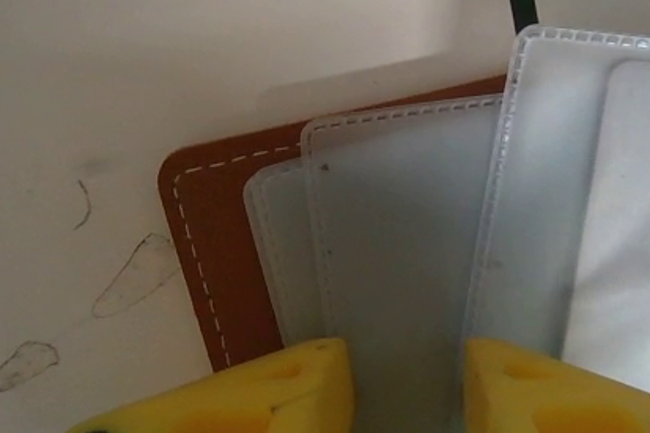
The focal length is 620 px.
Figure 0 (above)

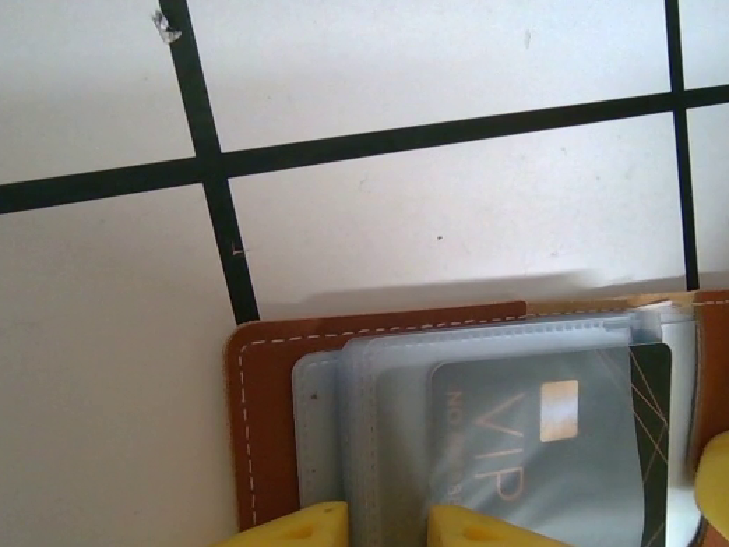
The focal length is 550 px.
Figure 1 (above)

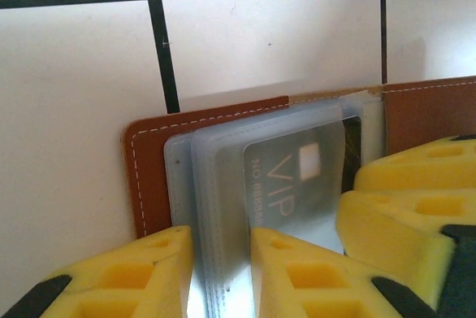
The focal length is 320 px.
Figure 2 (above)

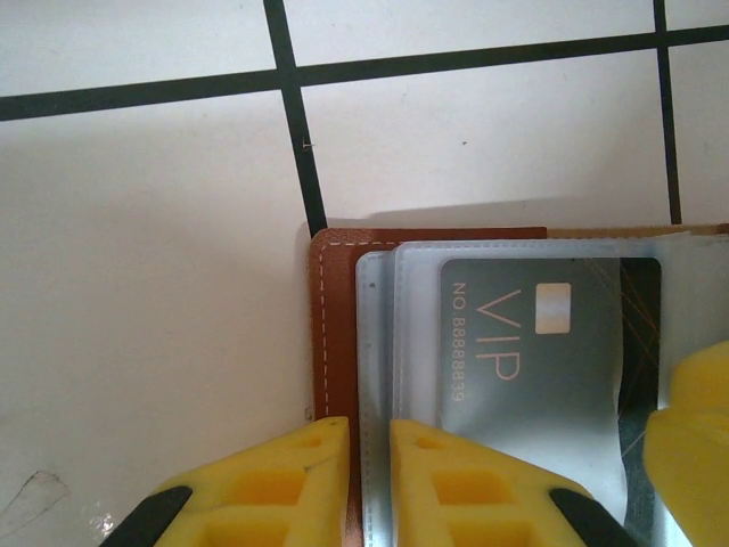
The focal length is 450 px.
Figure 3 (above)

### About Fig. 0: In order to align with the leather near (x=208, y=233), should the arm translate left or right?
left

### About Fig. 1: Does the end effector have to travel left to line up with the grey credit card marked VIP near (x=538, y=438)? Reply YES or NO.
NO.

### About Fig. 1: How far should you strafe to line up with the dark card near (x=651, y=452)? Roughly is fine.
It comes to 5 centimeters right.

